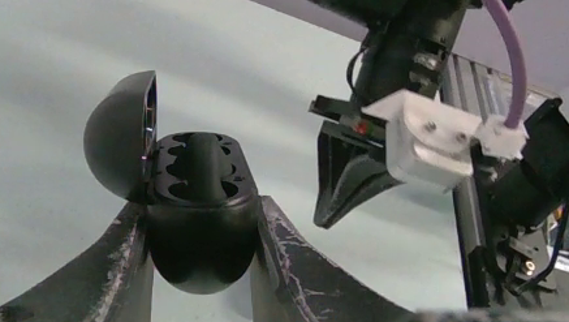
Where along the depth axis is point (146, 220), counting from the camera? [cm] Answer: About 12.1 cm
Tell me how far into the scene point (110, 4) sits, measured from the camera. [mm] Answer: About 681 mm
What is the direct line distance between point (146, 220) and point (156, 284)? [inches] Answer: About 14.0 in
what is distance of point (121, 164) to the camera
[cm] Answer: About 12.7 cm
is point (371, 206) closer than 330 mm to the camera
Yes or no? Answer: No
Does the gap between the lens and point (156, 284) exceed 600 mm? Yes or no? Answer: No
